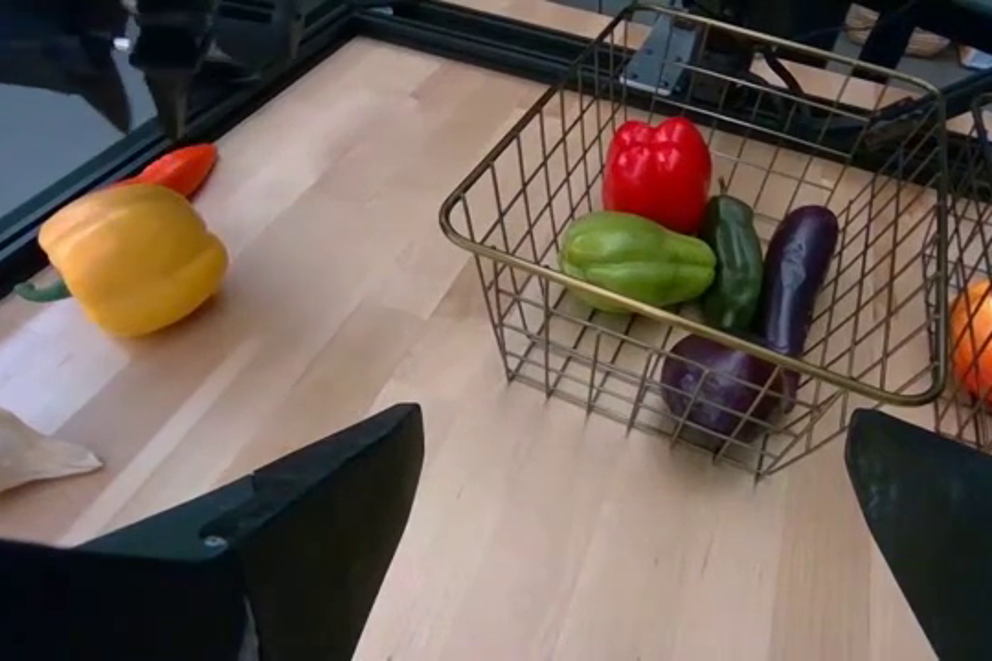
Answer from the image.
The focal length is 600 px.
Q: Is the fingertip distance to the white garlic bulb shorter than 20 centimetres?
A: no
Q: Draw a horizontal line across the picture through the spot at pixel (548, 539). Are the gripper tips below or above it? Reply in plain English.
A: In the picture, the gripper tips are above the spot at pixel (548, 539).
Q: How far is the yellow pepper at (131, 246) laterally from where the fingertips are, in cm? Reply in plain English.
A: Best guess: 24.1 centimetres left.
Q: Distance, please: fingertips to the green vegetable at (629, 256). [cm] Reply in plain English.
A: I'd put it at 25.2 centimetres.
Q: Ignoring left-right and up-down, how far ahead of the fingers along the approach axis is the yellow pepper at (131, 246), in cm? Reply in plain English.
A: Around 20.6 centimetres forward.
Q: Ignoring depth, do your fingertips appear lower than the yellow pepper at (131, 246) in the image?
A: Yes.
